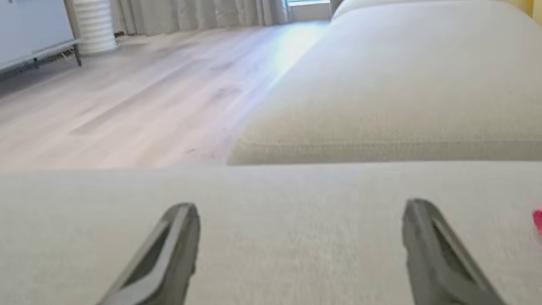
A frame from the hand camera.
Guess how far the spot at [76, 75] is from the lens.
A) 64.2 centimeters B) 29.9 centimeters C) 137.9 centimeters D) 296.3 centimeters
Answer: D
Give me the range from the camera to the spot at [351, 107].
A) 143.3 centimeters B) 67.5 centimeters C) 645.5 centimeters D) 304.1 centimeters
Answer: B
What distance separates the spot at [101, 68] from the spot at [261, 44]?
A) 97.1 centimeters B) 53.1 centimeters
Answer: A
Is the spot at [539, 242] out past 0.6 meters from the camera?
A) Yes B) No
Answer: B
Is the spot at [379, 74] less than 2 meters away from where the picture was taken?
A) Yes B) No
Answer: A
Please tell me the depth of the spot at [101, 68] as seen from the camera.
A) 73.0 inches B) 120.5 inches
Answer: B
